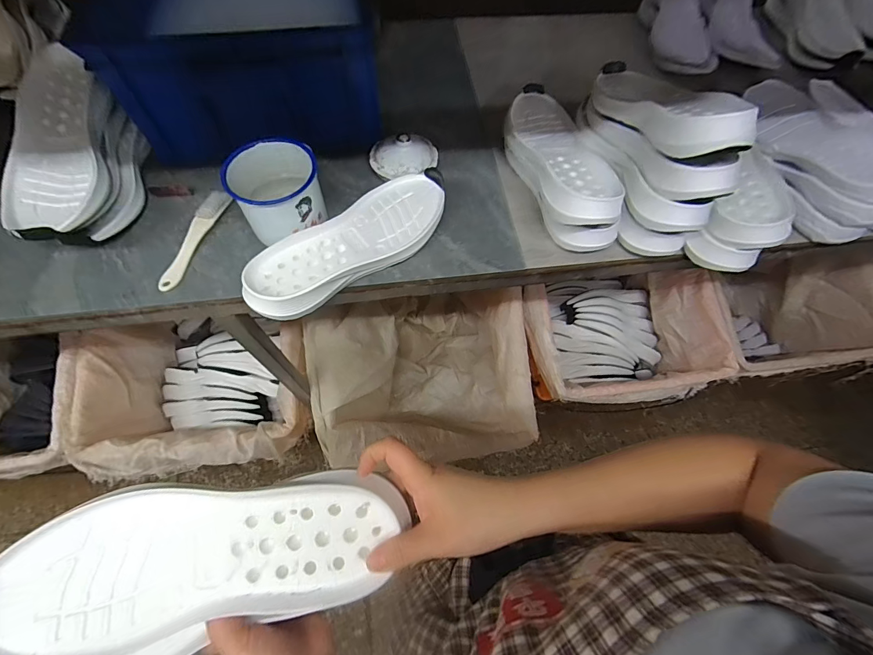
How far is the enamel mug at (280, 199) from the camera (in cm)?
49.6
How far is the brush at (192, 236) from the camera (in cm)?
51.5
